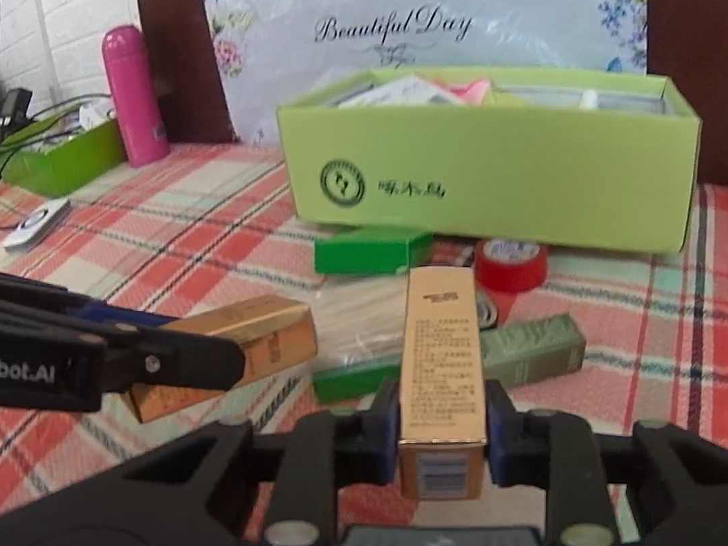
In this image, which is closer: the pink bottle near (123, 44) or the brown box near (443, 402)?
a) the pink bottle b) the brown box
b
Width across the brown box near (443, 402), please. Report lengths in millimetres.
21 millimetres
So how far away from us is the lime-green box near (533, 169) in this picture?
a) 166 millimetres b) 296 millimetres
b
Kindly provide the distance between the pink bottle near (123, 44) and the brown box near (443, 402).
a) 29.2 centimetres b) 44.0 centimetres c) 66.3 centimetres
c
